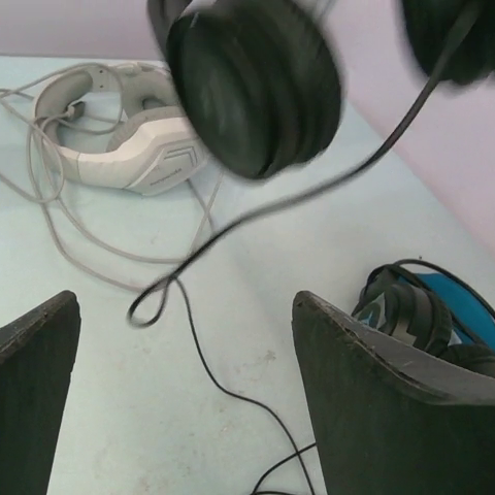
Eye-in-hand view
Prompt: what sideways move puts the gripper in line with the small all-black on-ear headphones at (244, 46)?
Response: 20 millimetres right

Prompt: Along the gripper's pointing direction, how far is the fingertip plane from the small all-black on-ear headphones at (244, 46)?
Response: 62 millimetres

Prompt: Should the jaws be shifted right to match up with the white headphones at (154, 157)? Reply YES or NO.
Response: NO

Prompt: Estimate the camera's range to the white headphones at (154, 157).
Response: 455 millimetres

